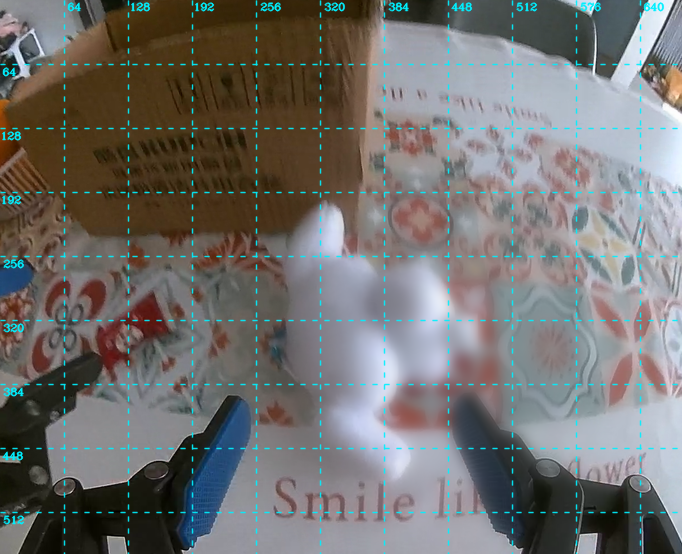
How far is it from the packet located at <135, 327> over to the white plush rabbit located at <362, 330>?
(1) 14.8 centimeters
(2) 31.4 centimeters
(1)
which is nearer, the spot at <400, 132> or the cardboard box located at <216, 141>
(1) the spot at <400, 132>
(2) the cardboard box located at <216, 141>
(2)
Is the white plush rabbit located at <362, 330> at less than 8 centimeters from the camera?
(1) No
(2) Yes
(1)
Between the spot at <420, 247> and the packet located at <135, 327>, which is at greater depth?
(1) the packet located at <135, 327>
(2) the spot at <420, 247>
(2)
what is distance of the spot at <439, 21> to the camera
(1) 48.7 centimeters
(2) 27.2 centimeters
(1)
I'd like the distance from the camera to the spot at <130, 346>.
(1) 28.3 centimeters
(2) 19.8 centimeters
(2)
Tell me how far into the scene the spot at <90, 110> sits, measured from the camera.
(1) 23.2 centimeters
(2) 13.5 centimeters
(2)
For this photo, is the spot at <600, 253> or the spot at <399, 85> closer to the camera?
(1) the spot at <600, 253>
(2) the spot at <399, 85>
(1)
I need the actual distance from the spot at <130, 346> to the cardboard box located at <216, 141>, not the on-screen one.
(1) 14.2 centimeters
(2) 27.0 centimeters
(1)
